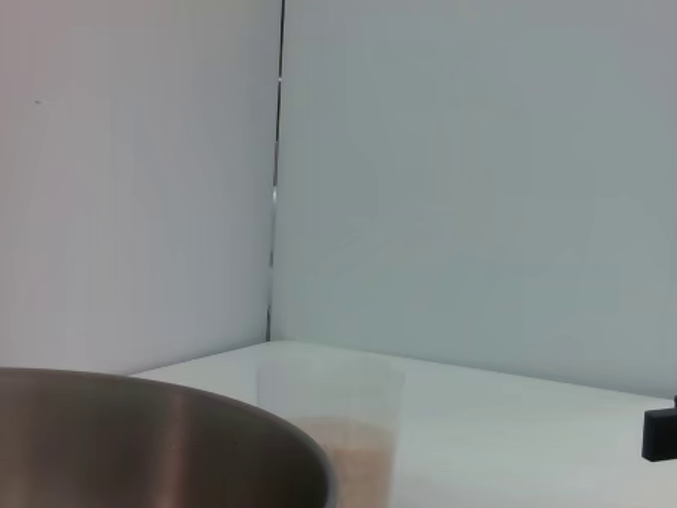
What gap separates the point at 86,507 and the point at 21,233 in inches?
12.81

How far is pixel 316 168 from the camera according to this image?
2.926 feet

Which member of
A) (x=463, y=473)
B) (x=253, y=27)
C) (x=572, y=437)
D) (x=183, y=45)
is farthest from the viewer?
(x=253, y=27)

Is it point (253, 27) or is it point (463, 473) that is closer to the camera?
point (463, 473)

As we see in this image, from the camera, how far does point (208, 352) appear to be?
83.1 cm

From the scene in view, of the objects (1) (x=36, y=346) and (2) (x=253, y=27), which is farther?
(2) (x=253, y=27)

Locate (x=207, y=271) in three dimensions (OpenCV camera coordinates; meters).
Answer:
(-0.119, 0.015, 0.817)

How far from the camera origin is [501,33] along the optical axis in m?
0.80

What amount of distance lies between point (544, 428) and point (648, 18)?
34.9 cm

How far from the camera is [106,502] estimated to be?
0.34 metres

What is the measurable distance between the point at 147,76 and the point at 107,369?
0.765 feet

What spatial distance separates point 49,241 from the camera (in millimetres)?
642

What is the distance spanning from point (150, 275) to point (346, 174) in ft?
0.76

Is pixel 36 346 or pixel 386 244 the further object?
pixel 386 244

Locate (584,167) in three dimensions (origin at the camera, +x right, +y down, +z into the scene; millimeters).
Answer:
(208, -74, 779)

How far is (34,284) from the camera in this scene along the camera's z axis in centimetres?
63.2

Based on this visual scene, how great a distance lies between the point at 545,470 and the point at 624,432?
0.12 metres

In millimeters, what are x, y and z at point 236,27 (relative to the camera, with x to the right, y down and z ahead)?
(-92, -204, 825)

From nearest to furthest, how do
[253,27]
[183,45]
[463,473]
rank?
[463,473], [183,45], [253,27]

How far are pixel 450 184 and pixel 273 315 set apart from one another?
23.1 centimetres

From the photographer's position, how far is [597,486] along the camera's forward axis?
1.684 ft

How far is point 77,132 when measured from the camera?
2.156 ft

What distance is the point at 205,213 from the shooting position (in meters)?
0.81
